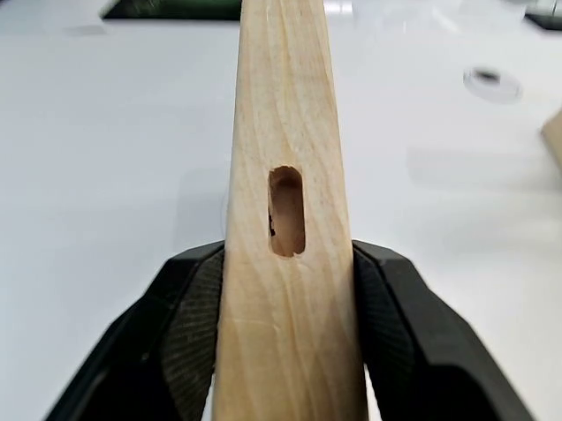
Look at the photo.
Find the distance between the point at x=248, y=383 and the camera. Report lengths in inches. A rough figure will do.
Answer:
From where the picture was taken, the point at x=248, y=383 is about 3 in away.
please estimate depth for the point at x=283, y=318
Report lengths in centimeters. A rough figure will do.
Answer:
The distance between the lens and the point at x=283, y=318 is 7 cm.
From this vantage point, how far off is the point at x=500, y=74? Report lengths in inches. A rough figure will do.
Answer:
The depth of the point at x=500, y=74 is 13 in.
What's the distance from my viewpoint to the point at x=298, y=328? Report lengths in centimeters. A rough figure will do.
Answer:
In this image, the depth of the point at x=298, y=328 is roughly 7 cm.
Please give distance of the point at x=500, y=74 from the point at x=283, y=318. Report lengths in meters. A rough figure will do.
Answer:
The direct distance between the point at x=500, y=74 and the point at x=283, y=318 works out to 0.43 m.
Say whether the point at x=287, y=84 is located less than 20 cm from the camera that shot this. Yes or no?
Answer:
Yes
